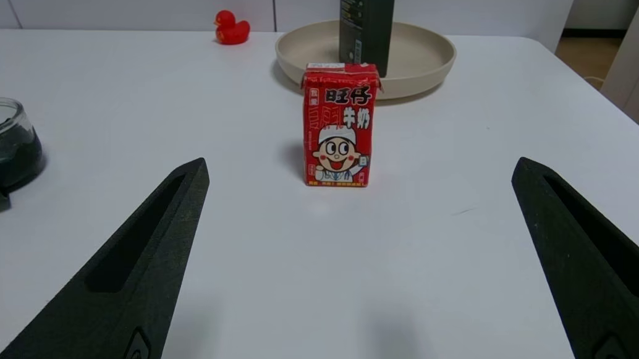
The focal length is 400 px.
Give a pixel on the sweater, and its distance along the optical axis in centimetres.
Not found
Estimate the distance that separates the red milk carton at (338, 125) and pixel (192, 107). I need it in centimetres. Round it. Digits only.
21
